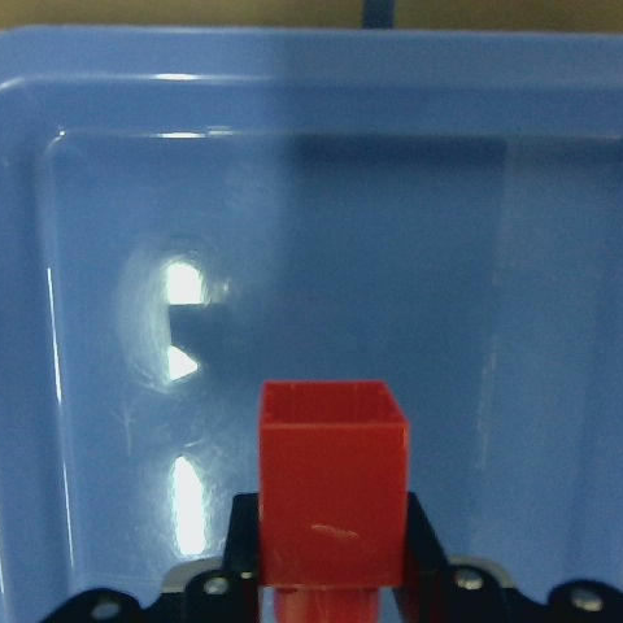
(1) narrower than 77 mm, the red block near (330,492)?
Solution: Yes
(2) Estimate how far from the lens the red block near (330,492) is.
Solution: 0.125 m
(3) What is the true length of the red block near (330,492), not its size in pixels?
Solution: 0.046 m
